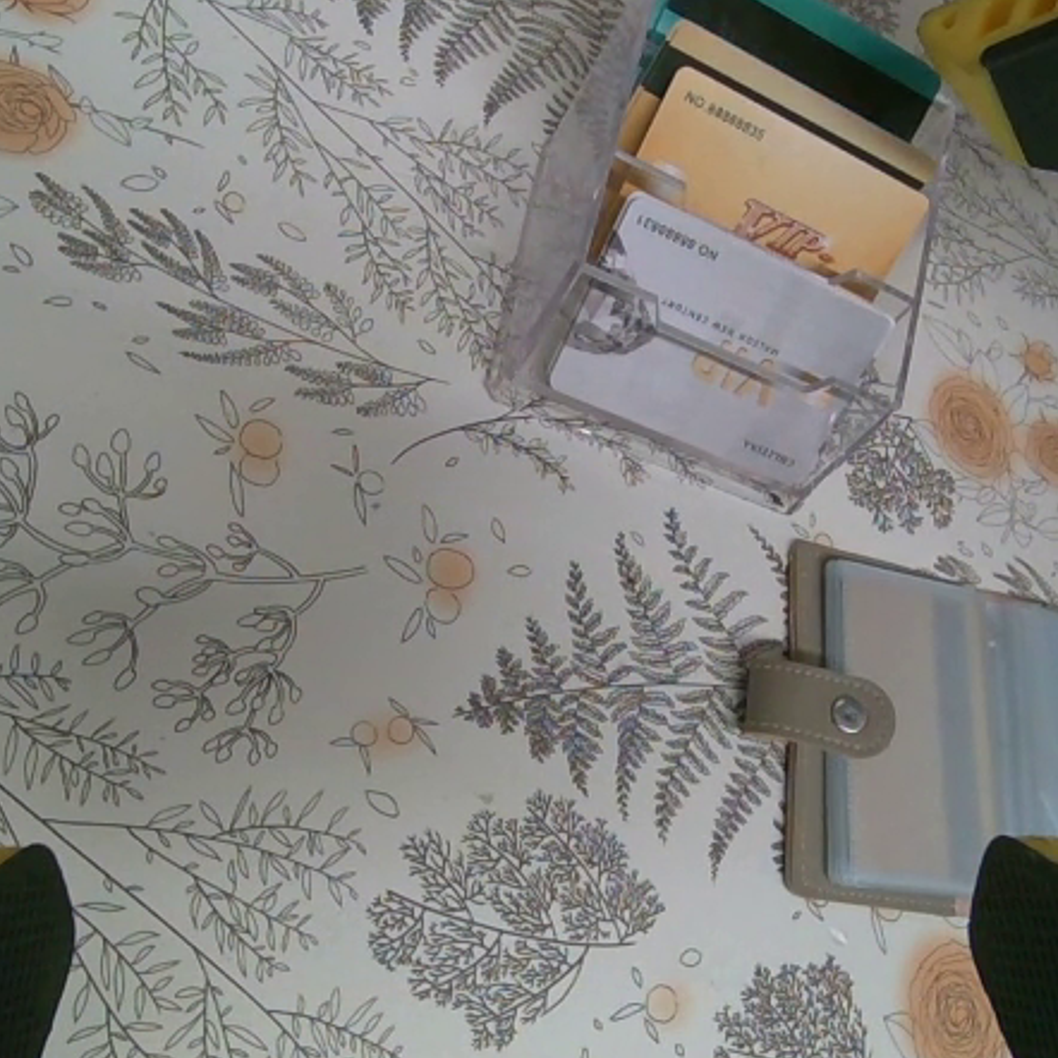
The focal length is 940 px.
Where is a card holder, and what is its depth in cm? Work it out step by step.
Location: (984, 724)
Edge pixels: (951, 913), (989, 595)
Size in the image = sqrt((989 - 951)^2 + (913 - 595)^2) = 320 px
Real size ≈ 10.0 cm
Distance = focal length * real size / size in the image = 940 * 10.0 / 320 = 29.4 cm
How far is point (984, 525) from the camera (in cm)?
32.4
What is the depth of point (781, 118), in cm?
24.9
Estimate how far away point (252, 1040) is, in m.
0.196
